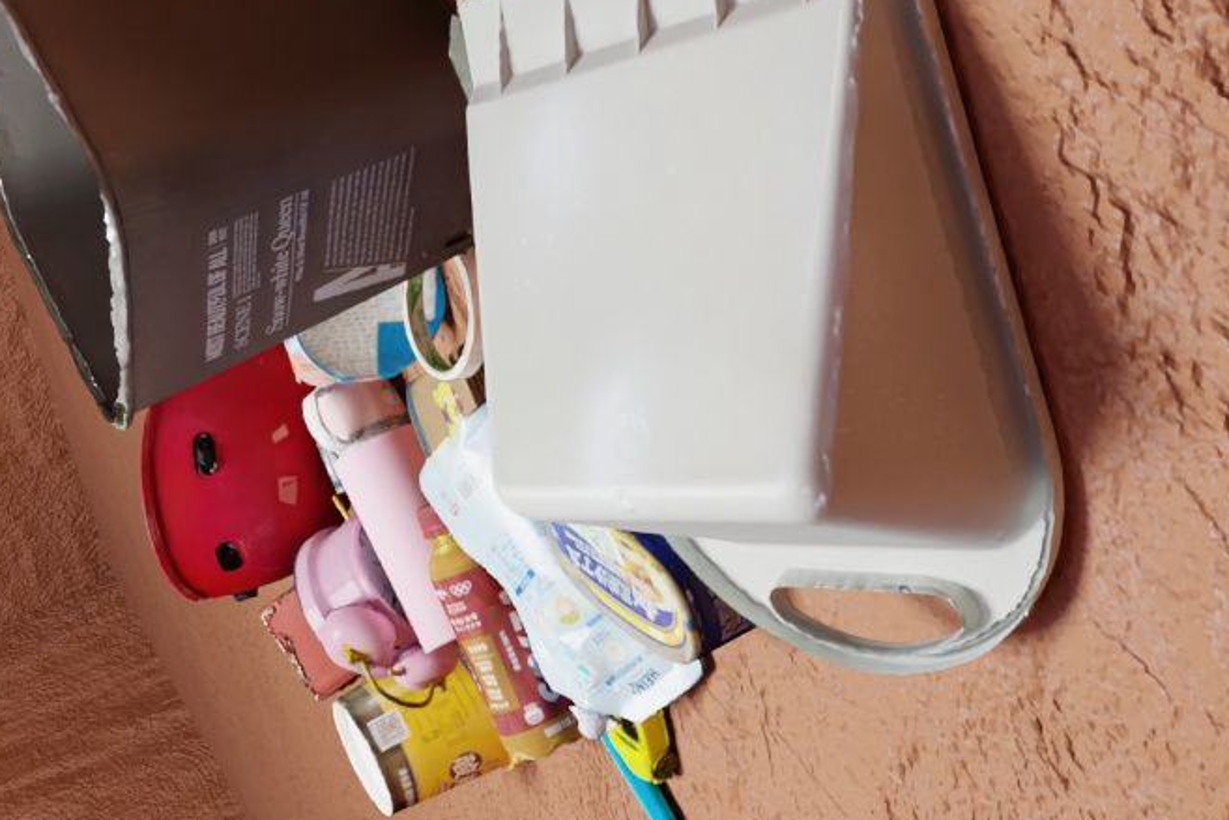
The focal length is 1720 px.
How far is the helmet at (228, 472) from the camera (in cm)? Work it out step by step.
Edges: (206, 379), (260, 589)
Real size: about 16.6 cm
Apparent size = sqrt((260 - 206)^2 + (589 - 379)^2) = 217 px
Distance from the camera = focal length * real size / apparent size = 1720 * 16.6 / 217 = 131.6 cm
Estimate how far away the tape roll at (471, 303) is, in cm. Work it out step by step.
Edges: (449, 258), (467, 379)
Real size: about 7.1 cm
Apparent size = sqrt((467 - 449)^2 + (379 - 258)^2) = 122 px
Distance from the camera = focal length * real size / apparent size = 1720 * 7.1 / 122 = 100.1 cm
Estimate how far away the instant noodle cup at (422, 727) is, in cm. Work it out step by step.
Edges: (349, 761), (485, 704)
Real size: about 11.0 cm
Apparent size = sqrt((485 - 349)^2 + (761 - 704)^2) = 147 px
Distance from the camera = focal length * real size / apparent size = 1720 * 11.0 / 147 = 128.7 cm
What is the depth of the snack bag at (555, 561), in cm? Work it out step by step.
Edges: (468, 415), (665, 709)
Real size: about 19.6 cm
Apparent size = sqrt((665 - 468)^2 + (709 - 415)^2) = 354 px
Distance from the camera = focal length * real size / apparent size = 1720 * 19.6 / 354 = 95.2 cm
